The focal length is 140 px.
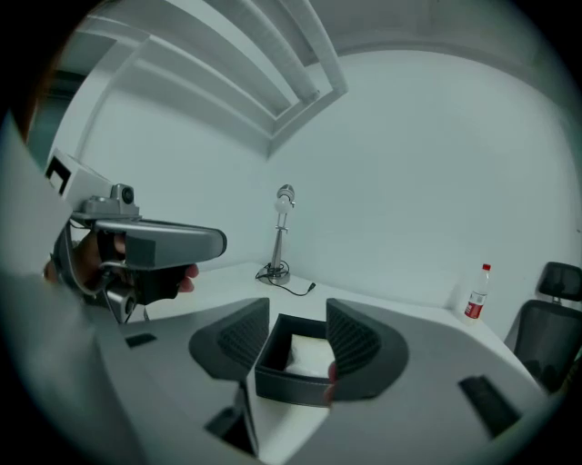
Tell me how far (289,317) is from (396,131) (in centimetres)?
82.4

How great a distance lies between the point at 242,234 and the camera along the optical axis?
77.6cm

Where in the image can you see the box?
(289, 382)

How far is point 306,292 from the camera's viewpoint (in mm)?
523

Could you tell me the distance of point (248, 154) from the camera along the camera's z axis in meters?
0.734

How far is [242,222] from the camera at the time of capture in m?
0.767

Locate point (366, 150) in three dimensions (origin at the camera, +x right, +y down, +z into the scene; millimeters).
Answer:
(338, -378, 540)

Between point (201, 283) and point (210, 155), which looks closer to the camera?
point (201, 283)

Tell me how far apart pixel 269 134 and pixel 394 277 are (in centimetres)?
109.9

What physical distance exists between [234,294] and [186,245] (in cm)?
44.1

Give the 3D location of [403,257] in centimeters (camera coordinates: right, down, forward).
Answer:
(44.4, 10.5, 46.3)

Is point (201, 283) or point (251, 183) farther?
point (251, 183)

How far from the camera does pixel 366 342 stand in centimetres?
5.7

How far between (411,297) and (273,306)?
1.819 ft

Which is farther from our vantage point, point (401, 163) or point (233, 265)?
point (233, 265)

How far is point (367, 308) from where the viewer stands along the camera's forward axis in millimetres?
81

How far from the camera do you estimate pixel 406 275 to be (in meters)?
0.451

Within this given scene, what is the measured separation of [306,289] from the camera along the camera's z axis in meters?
0.552
